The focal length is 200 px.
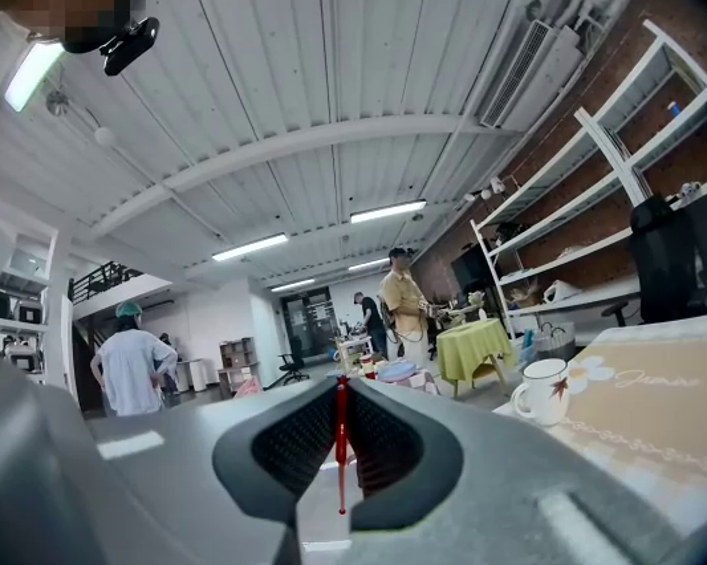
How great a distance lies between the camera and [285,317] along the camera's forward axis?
4.776 metres

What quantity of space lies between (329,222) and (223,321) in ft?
11.279

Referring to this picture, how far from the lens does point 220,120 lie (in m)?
1.246

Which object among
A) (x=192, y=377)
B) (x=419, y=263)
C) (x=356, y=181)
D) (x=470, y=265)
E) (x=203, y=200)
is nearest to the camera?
(x=203, y=200)

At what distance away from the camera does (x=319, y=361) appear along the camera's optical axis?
502.2 cm

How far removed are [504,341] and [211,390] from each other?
5438mm

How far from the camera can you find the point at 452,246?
4.283 m

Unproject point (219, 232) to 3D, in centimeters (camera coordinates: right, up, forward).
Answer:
(-202.2, 75.5, 262.7)

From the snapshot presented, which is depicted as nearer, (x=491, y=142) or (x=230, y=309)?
(x=491, y=142)

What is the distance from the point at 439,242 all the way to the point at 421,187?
199.3 cm

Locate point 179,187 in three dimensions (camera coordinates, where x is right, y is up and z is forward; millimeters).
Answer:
(-1749, 965, 1505)

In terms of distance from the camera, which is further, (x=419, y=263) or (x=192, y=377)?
(x=419, y=263)

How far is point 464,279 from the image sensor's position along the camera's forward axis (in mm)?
3559

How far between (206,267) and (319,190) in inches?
109.21

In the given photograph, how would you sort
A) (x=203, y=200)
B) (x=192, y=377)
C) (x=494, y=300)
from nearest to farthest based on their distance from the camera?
(x=203, y=200)
(x=494, y=300)
(x=192, y=377)

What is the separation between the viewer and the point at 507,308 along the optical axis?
239.1 centimetres

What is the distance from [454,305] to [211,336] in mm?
5715

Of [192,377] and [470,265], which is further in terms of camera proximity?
[192,377]

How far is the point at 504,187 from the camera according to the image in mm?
2031

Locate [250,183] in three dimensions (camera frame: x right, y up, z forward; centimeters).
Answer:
(-124.4, 120.2, 210.5)

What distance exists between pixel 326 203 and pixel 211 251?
2322 millimetres

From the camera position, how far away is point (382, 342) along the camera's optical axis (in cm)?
342.9

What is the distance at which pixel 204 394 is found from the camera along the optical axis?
3451 mm
